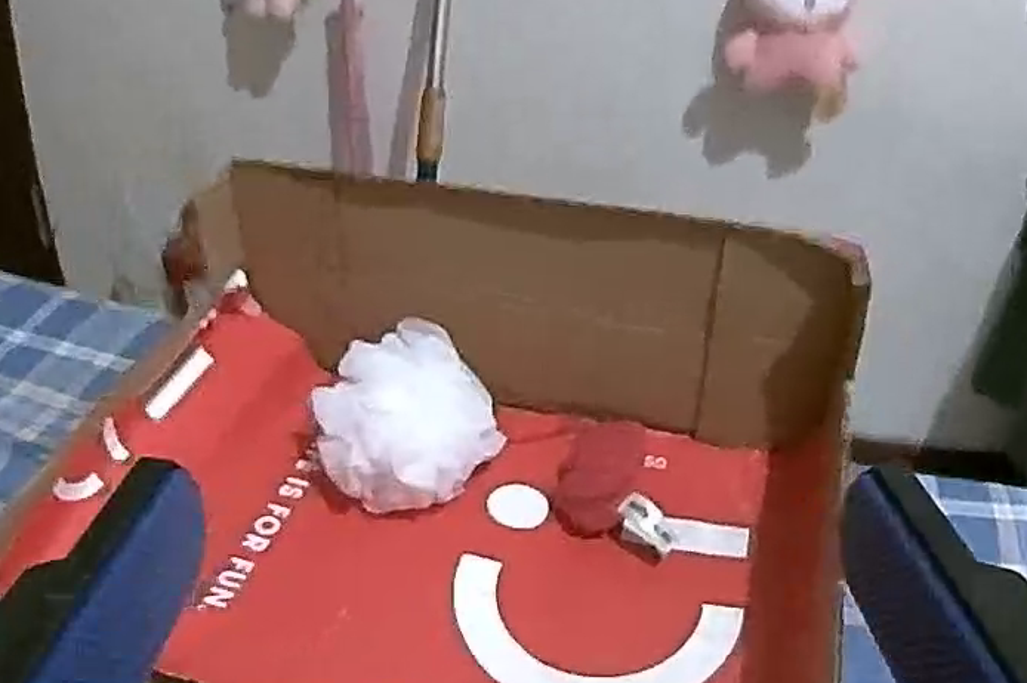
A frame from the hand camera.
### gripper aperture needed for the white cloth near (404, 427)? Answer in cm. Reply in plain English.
Just about 9.0 cm.

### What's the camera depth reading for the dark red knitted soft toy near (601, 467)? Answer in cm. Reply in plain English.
Around 45.2 cm.

